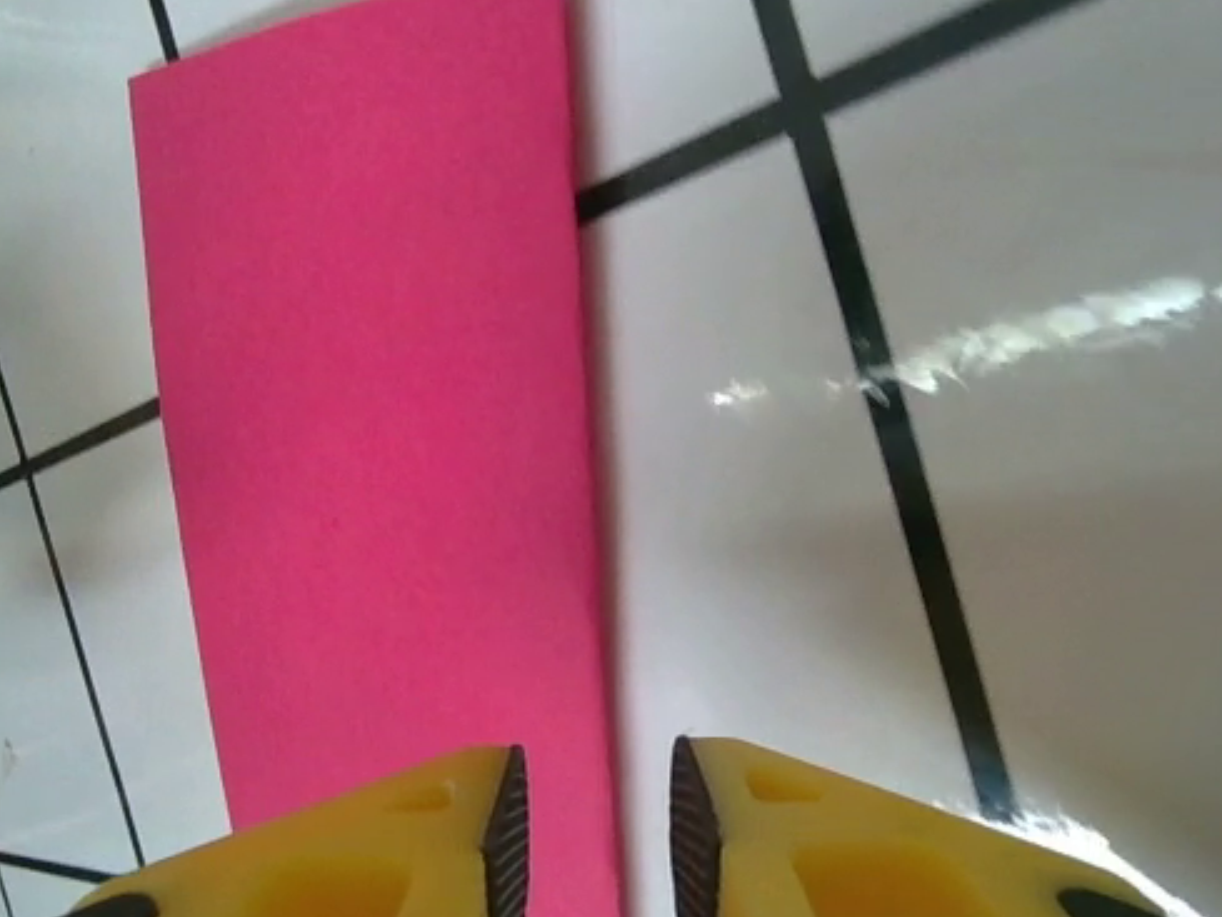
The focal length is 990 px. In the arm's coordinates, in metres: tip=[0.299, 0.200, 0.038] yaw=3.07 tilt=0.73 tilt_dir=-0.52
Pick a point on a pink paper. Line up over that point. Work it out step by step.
Pink paper: pixel (361, 191)
Where the gripper would land: (745, 692)
Gap right in the image ≈ -0.057 m
Gap up in the image ≈ 0.060 m
Image right, in the arm's axes = (cos(yaw), sin(yaw)) = (cos(3.07), sin(3.07)) = (-0.997, 0.072)
Image up, in the arm's axes = (-sin(yaw), cos(yaw)) = (-0.072, -0.997)
Move = gap right * image right + gap up * image up = -0.057 * (-0.997, 0.072) + 0.060 * (-0.072, -0.997) = (0.053, -0.064) m
New position = tip + move = (0.299, 0.200) + (0.053, -0.064) = (0.352, 0.136) m
Distance to move = sqrt(0.053^2 + (-0.064)^2) = 0.083 m
Lined up already (within 0.02 m)? 0.083 >= 0.02, so no
